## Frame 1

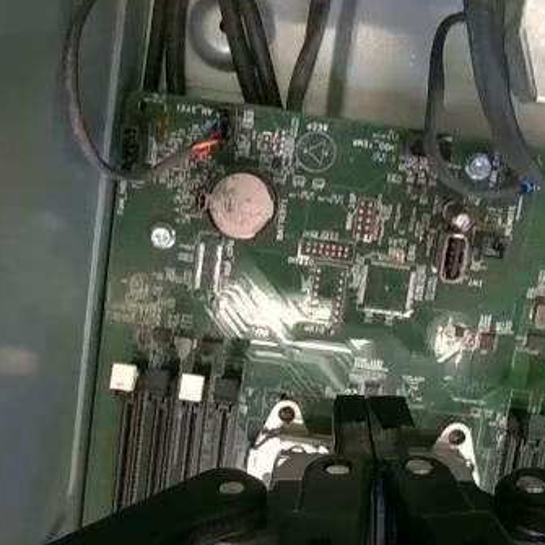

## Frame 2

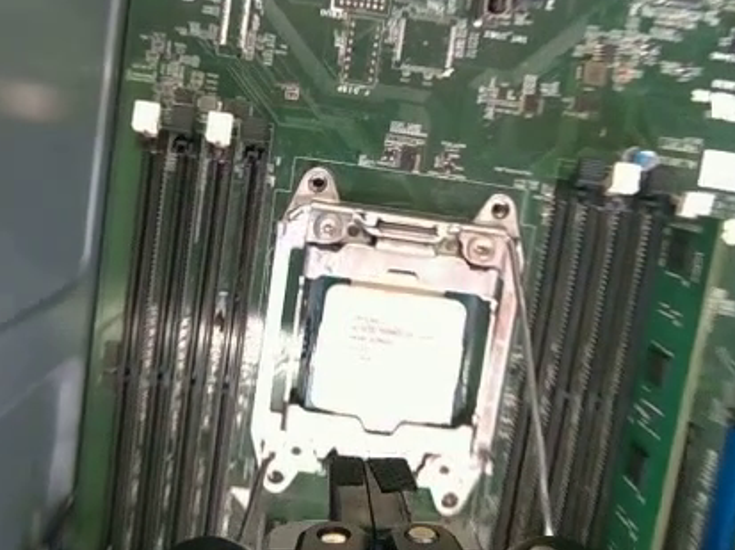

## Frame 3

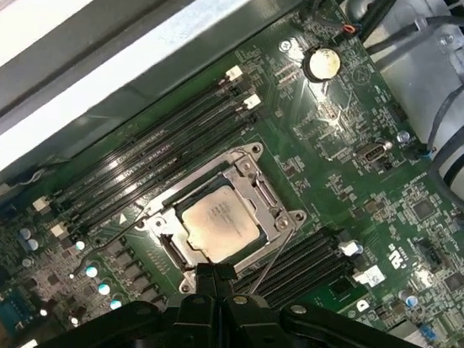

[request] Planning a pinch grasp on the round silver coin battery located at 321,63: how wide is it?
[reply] 2.4 centimeters.
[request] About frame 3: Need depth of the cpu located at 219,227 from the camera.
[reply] 22.5 centimeters.
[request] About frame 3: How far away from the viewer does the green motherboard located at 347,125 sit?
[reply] 22.7 centimeters.
